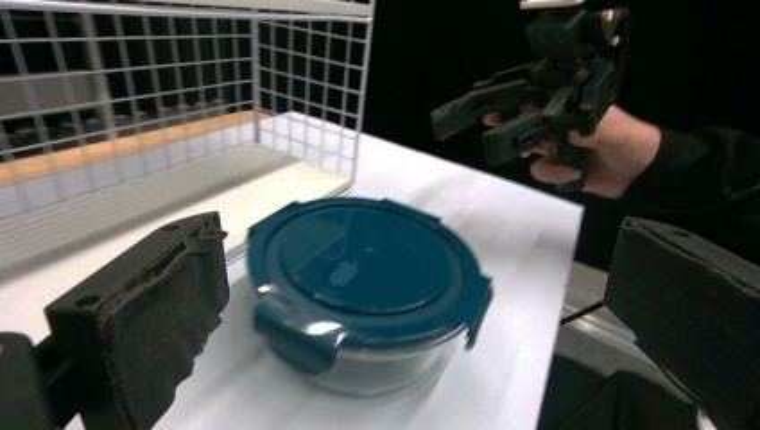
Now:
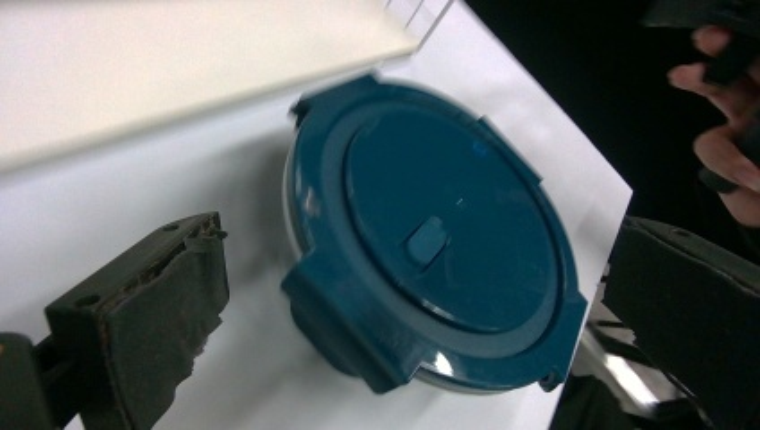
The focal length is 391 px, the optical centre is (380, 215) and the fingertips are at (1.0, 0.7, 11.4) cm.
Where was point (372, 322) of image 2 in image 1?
[306, 324]
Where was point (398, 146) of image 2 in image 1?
[318, 231]
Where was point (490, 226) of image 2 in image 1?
[396, 254]
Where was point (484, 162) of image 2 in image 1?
[389, 222]
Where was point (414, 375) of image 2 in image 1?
[342, 346]
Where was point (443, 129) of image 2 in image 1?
[353, 213]
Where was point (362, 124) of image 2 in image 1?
[292, 228]
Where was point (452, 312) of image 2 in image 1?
[368, 306]
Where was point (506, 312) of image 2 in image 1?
[415, 297]
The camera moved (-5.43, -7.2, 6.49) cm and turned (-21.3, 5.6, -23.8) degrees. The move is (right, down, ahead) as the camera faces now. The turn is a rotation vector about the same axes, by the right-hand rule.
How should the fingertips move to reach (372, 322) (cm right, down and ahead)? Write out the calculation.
Match in image 1: (306, 324)
Lens distortion: small
Without the rotation = (306, 324) rotated by (21.3, -5.6, 23.8) degrees = (260, 133)
Parallax in y = 133 - 322 = -189 px
Pixels from centre = 133 - 215 = -82 px
Depth = (focal length · move down - pixels from centre · move ahead) / parallax = (391 · (-7.2) - (-82) · 6.49) / (-189) = (-2815.2 - (-532.18)) / (-189) = -2283.02 / (-189) = 12.1 cm
Right of the camera = (x - centre x) · depth / focal length = (372 - 380) · 12.1 / 391 = -0.2 cm
Down from the camera = (y - centre y) · depth / focal length = (322 - 215) · 12.1 / 391 = 3.3 cm
From the fingertips = (right, down, depth) - fingertips = (-0.2, 3.3, 12.1) - (1.0, 0.7, 11.4) = (-1.2, 2.6, 0.7) cm
Would the fingertips close on that exact spot? no
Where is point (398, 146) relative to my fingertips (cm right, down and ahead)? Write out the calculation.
Match in image 1: (318, 231)
Lens distortion: small
Without the rotation = (318, 231) rotated by (21.3, -5.6, 23.8) degrees = (304, 45)
Parallax in y = 45 - 146 = -101 px
Pixels from centre = 45 - 215 = -170 px
Depth = (focal length · move down - pixels from centre · move ahead) / parallax = (391 · (-7.2) - (-170) · 6.49) / (-101) = (-2815.2 - (-1103.3)) / (-101) = -1711.9 / (-101) = 16.9 cm
Right of the camera = (x - centre x) · depth / focal length = (398 - 380) · 16.9 / 391 = 0.8 cm
Down from the camera = (y - centre y) · depth / focal length = (146 - 215) · 16.9 / 391 = -3.0 cm
From the fingertips = (right, down, depth) - fingertips = (0.8, -3.0, 16.9) - (1.0, 0.7, 11.4) = (-0.2, -3.7, 5.5) cm
Would the fingertips close on that exact spot? no
